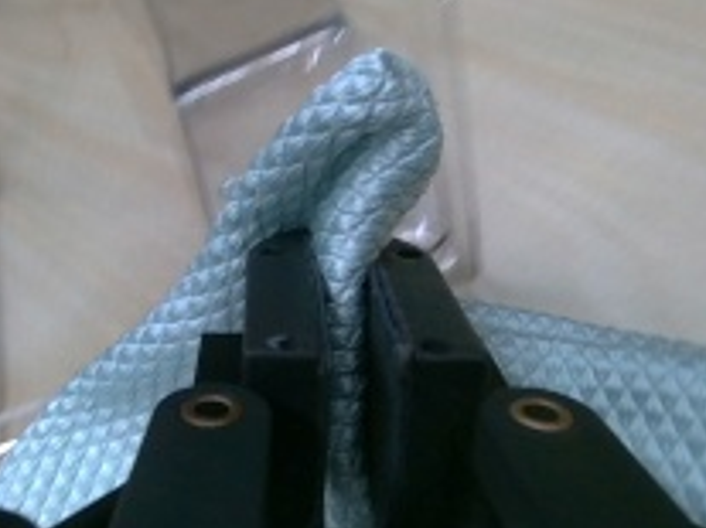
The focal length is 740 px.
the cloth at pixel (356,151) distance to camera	99mm.
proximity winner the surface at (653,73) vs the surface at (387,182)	The surface at (387,182).
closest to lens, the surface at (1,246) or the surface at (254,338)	The surface at (254,338).
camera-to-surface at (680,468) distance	89mm.
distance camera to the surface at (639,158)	154mm.
